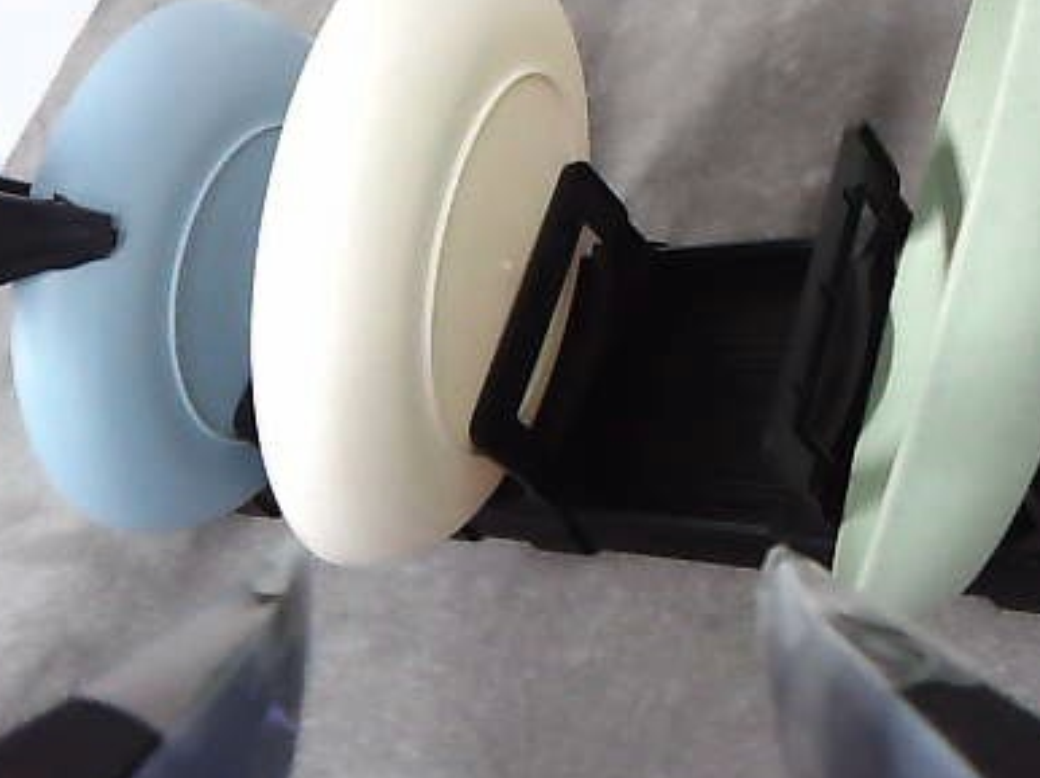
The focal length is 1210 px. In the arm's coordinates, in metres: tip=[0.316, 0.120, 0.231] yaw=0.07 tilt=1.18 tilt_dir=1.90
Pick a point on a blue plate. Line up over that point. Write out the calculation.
Blue plate: pixel (133, 340)
Going straight down, the gripper lands: below the picture
Error right in the picture ≈ -0.200 m
Error up in the picture ≈ 0.191 m
Picture right, in the arm's axes = (cos(yaw), sin(yaw)) = (cos(0.07), sin(0.07)) = (0.998, 0.070)
Picture up, in the arm's axes = (-sin(yaw), cos(yaw)) = (-0.070, 0.998)
Move = error right × picture right + error up × picture up = -0.200 × (0.998, 0.070) + 0.191 × (-0.070, 0.998) = (-0.213, 0.177) m
Target = tip + move = (0.316, 0.120) + (-0.213, 0.177) = (0.103, 0.297) m
Length of the move = √((-0.213)² + 0.177²) = 0.277 m
Lined up before the move (within 0.02 m)? 0.277 ≥ 0.02, so no
